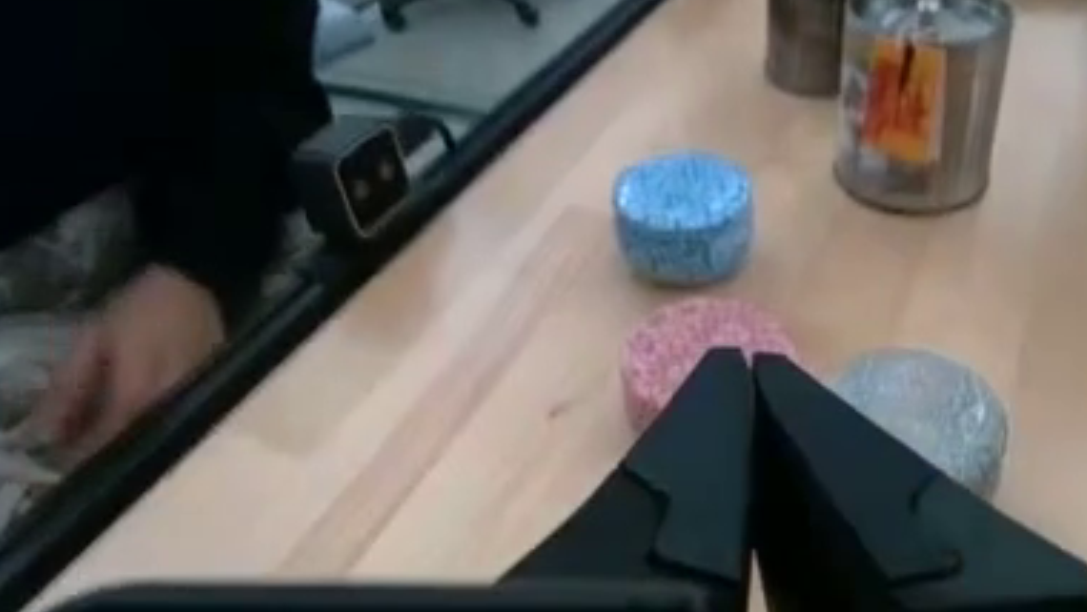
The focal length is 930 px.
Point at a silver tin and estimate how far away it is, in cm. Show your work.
Position in the image: (931, 24)
Opposite edges: (846, 86), (999, 105)
Apparent size = √((999 - 846)² + (105 - 86)²) = 154 px
Actual size ≈ 7.0 cm
Distance = focal length · actual size / apparent size = 930 · 7.0 / 154 = 42.3 cm
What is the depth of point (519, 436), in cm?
34.7
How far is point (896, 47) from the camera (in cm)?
39.5
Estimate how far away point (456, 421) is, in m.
0.355
